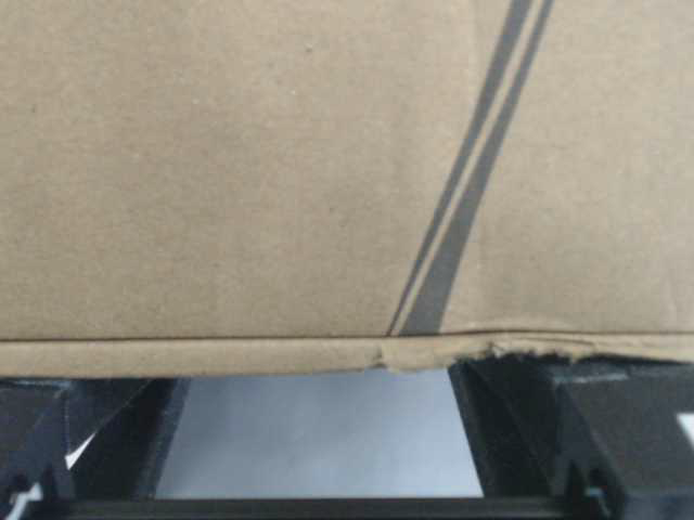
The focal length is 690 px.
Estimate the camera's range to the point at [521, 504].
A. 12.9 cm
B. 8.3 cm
B.
